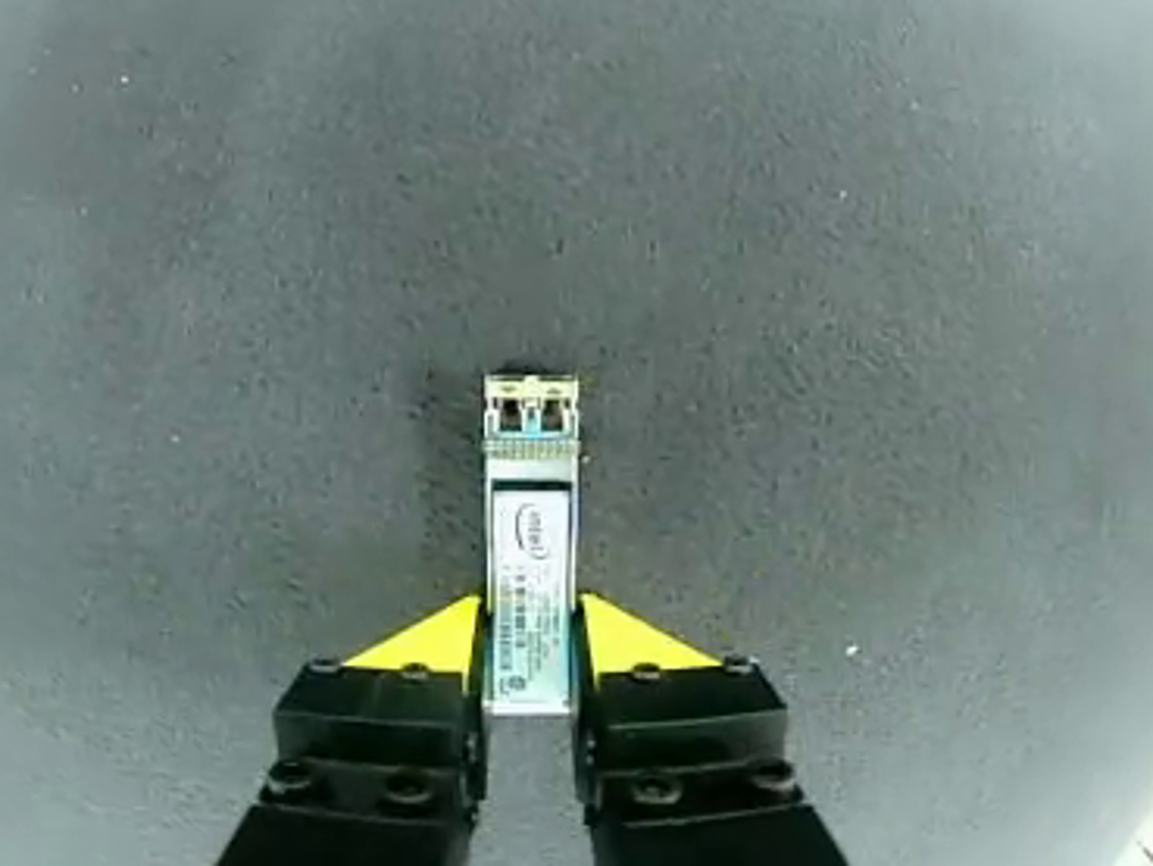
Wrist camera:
Question: Could you tell me the width of the small silver module?
Answer: 1.3 cm

Question: Let me know the depth of the small silver module.
Answer: 10.0 cm

